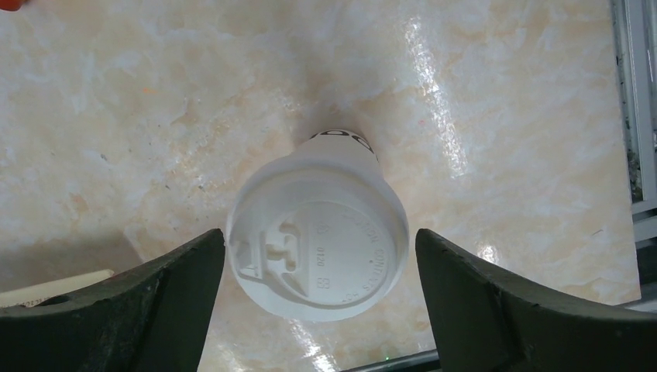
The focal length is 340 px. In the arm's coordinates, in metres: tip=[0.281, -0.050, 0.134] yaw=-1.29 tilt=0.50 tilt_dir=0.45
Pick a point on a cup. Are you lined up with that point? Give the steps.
Cup: pixel (318, 236)
Going straight down, the gripper lands at: (319, 234)
Gap right in the image ≈ -0.001 m
Gap up in the image ≈ -0.002 m
Image right, in the arm's axes = (cos(yaw), sin(yaw)) = (cos(-1.29), sin(-1.29)) = (0.277, -0.961)
Image up, in the arm's axes = (-sin(yaw), cos(yaw)) = (0.961, 0.277)
Move = gap right × image right + gap up × image up = -0.001 × (0.277, -0.961) + (-0.002) × (0.961, 0.277) = (-0.002, 0.000) m
New position = tip + move = (0.281, -0.050) + (-0.002, 0.000) = (0.279, -0.050) m
Length of the move = √((-0.002)² + 0.000²) = 0.002 m
Lined up (within 0.02 m)? 0.002 < 0.02, so yes
